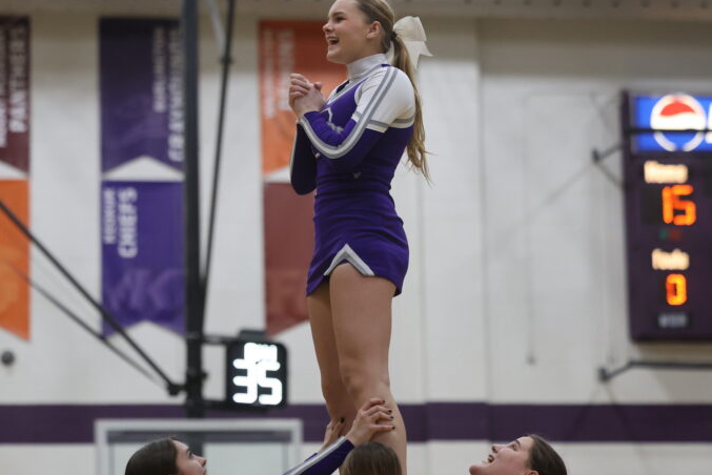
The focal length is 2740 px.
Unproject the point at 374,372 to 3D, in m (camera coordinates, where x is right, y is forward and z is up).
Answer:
(0.05, 7.60, -0.37)

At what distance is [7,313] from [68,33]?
2.49 meters

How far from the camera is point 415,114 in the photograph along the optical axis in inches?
322

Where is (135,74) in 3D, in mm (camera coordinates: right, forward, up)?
(-1800, 22288, 1333)

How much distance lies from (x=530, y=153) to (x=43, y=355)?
14.9 feet

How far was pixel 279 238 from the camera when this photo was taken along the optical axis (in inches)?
869

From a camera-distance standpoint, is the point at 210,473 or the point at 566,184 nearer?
the point at 210,473

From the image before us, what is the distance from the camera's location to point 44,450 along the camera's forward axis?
69.8 feet

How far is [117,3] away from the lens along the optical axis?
2189 cm

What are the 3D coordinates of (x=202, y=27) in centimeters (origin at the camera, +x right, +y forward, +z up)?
(-127, 2265, 174)

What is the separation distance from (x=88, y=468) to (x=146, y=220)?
6.73 feet

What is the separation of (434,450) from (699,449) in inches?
94.2

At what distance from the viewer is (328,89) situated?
22.4 m

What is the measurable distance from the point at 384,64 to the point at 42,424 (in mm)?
13589

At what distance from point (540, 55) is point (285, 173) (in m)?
2.67

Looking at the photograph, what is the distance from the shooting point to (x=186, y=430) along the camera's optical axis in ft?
55.3

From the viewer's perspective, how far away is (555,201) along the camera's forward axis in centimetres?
2295

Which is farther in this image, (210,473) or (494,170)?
(494,170)

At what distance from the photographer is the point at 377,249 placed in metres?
7.67

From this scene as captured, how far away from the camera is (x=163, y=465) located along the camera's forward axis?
785 cm
